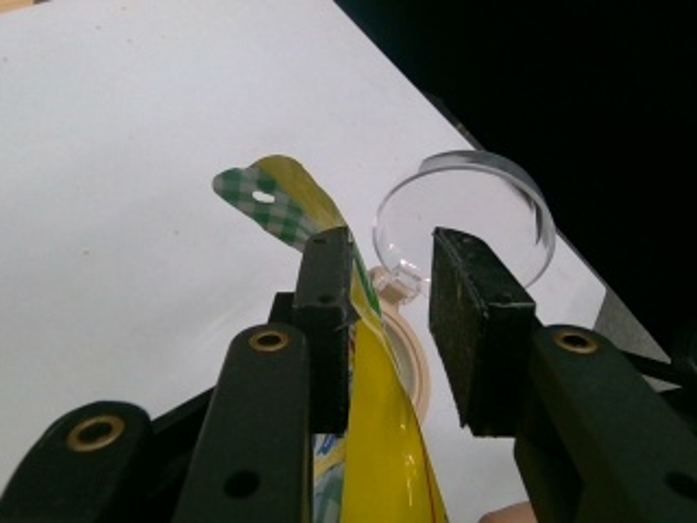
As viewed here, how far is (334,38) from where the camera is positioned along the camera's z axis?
1.512ft

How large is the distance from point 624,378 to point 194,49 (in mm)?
393

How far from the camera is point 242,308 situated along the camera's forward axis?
304 millimetres

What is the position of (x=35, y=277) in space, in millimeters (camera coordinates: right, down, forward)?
(-171, 9, 254)

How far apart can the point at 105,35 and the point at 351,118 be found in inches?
7.99

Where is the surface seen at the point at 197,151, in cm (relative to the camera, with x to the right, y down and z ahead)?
(-10.8, -7.9, 33.5)

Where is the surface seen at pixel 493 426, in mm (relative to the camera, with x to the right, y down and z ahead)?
(26, 29, 84)

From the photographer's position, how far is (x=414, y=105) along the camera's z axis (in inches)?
18.79

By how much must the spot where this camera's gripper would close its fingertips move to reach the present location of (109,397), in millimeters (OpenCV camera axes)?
(-136, 66, 135)

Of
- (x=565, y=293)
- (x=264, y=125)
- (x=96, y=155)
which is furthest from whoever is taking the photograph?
(x=565, y=293)

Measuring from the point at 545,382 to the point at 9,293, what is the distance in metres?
0.273

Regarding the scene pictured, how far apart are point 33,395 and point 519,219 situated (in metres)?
0.248

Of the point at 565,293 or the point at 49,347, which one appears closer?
the point at 49,347

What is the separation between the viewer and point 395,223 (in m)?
0.217

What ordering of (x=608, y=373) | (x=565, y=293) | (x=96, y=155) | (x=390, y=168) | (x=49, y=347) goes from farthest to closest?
(x=565, y=293)
(x=390, y=168)
(x=96, y=155)
(x=49, y=347)
(x=608, y=373)

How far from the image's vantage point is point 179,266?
11.63 inches

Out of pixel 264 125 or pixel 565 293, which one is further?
pixel 565 293

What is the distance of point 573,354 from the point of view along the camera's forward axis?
0.230ft

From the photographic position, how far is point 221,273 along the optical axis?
30.7 centimetres

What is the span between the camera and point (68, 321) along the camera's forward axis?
0.830 feet

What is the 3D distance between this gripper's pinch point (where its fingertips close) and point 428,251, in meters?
0.122

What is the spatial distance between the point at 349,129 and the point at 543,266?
25.4 cm

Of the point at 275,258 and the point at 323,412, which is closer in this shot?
the point at 323,412

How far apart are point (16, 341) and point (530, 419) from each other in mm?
258

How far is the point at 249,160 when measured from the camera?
35.4 centimetres

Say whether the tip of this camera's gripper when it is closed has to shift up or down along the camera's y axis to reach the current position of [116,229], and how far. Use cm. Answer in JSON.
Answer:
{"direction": "up", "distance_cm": 2.6}

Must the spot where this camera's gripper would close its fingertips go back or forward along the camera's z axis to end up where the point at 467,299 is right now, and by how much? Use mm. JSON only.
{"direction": "back", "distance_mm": 28}
